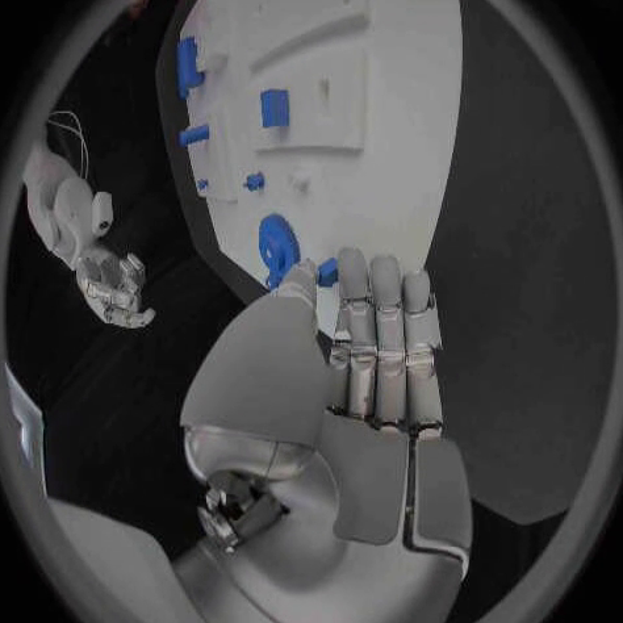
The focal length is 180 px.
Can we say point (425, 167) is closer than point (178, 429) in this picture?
Yes

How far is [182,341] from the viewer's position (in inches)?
27.38

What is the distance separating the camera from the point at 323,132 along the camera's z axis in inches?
3.65

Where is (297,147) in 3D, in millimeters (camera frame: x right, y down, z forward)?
(-11, -103, 118)

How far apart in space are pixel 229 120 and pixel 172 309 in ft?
3.13

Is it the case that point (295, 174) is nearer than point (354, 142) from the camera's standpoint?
No

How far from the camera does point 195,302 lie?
83.9cm

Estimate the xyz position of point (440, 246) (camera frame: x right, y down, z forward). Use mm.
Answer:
(79, -32, 89)

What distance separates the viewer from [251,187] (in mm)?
157

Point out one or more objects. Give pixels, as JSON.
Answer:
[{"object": "wrists", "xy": [238, 502]}]

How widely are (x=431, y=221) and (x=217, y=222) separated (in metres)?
0.35

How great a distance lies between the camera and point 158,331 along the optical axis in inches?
28.20

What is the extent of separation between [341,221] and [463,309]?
0.337ft

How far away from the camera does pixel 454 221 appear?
3.03 inches

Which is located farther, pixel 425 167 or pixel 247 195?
pixel 247 195

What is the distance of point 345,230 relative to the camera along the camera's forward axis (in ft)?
0.43

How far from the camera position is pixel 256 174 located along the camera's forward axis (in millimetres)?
159

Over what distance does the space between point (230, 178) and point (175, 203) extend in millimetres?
1028
